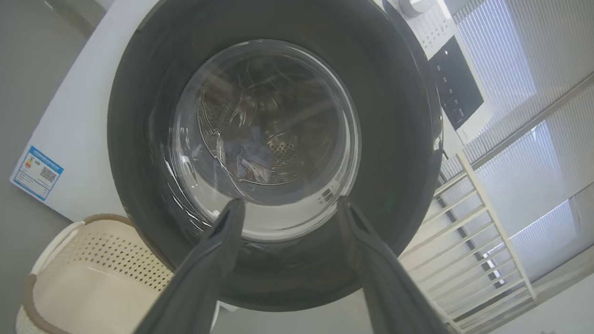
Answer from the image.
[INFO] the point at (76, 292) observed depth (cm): 42.0
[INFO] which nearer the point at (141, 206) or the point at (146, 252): point at (141, 206)
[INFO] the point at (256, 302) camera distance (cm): 33.3
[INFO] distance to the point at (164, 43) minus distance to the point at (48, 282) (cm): -6.3
